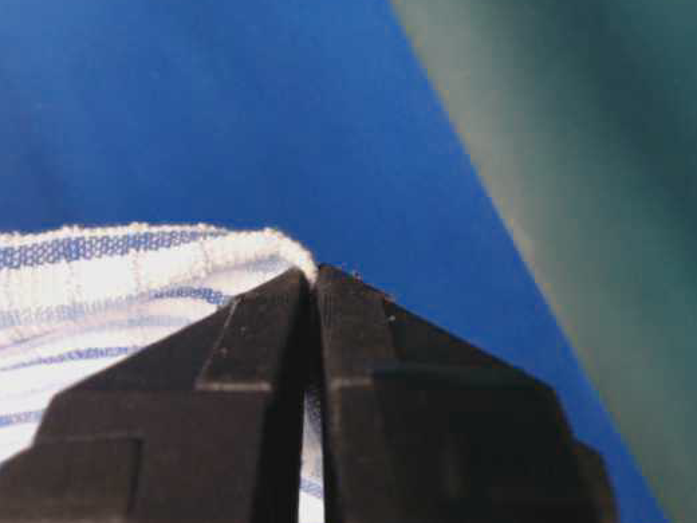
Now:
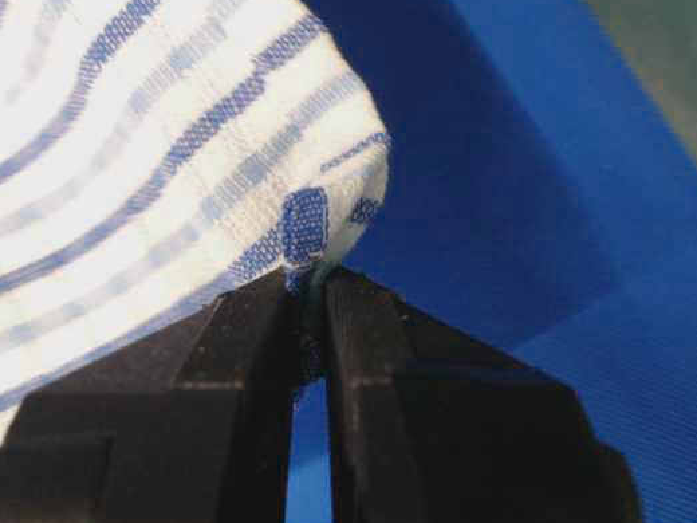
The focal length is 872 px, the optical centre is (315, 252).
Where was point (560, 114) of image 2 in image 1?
[455, 234]
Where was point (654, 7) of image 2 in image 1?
[521, 173]
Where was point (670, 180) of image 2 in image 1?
[520, 283]
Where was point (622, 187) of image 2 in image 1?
[489, 284]
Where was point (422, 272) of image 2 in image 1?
hidden
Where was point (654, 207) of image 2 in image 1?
[508, 299]
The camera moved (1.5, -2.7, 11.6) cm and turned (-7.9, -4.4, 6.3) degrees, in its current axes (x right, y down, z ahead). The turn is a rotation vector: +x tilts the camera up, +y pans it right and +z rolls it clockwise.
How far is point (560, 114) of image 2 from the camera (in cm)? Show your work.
In image 1: (455, 234)
Lens distortion: small
With the camera's turn undone = (455, 234) rotated by (7.9, 4.4, -6.3) degrees = (517, 92)
Parallax in x = 517 - 560 = -43 px
Pixels from centre = 517 - 315 = 202 px
Depth = (focal length * move right - pixels from centre * move ahead) / parallax = (872 * 1.5 - 202 * 11.6) / (-43) = (1308 - 2343.2) / (-43) = -1035.2 / (-43) = 24.1 cm
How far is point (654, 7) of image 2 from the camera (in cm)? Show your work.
In image 1: (521, 173)
Lens distortion: small
With the camera's turn undone = (521, 173) rotated by (7.9, 4.4, -6.3) degrees = (582, 19)
Parallax in x = 582 - 654 = -72 px
Pixels from centre = 582 - 315 = 267 px
Depth = (focal length * move right - pixels from centre * move ahead) / parallax = (872 * 1.5 - 267 * 11.6) / (-72) = (1308 - 3097.2) / (-72) = -1789.2 / (-72) = 24.9 cm
